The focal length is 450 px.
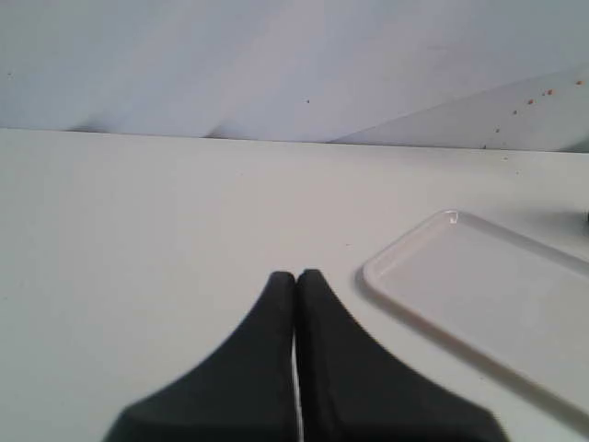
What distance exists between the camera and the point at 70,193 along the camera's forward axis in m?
0.573

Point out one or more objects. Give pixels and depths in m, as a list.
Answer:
- tray (488, 286): 0.430 m

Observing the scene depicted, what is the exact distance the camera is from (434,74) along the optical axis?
0.684 meters

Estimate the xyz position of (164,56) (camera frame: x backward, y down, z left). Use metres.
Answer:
(-0.692, -0.218, 0.195)

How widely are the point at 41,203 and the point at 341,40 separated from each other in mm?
456

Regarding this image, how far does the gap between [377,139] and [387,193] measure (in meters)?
0.187

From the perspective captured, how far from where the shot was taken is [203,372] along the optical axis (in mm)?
71

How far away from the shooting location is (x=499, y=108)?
0.709 metres

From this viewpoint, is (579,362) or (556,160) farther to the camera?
(556,160)

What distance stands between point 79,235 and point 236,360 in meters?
0.470

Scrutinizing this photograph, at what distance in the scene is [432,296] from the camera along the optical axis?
416 mm

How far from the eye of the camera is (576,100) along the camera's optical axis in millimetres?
697

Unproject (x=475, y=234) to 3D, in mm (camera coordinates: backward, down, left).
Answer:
(-505, 38, -203)

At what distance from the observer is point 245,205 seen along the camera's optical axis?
554 mm

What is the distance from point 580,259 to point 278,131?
0.460m

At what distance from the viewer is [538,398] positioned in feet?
1.063
